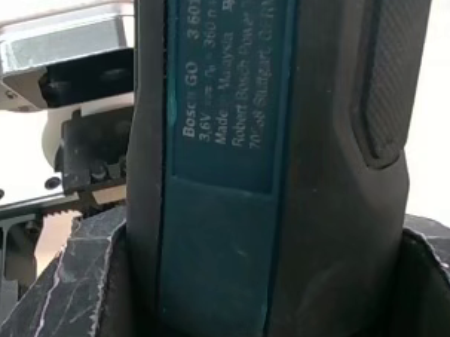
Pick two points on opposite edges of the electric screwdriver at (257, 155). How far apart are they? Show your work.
Physical span ≈ 3.3 cm
Edges: (128, 152), (403, 159)
Span in the image = √((403 - 128)² + (159 - 152)²) = 275 px
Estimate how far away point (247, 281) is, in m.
0.07
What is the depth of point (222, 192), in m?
0.07
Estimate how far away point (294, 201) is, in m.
0.06
